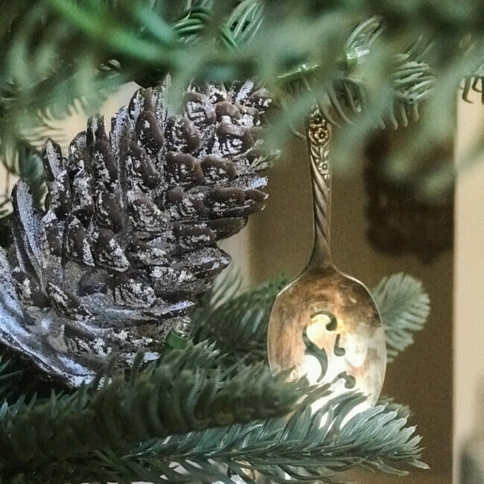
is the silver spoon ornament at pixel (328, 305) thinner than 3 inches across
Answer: yes
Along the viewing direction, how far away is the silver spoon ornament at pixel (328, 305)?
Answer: I'd say 13.2 inches.
